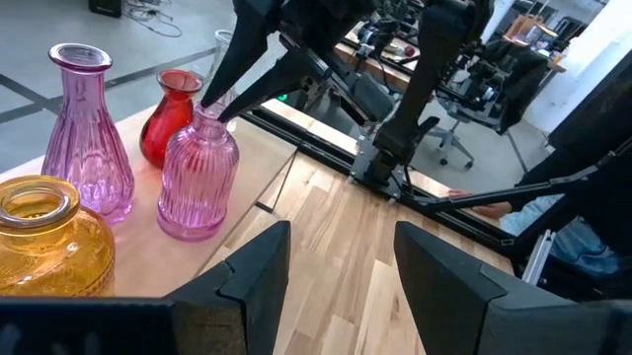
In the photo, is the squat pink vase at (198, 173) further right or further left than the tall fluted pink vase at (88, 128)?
Right.
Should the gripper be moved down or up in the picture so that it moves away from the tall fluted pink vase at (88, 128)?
Down.
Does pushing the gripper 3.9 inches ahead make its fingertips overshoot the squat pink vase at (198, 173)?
No.
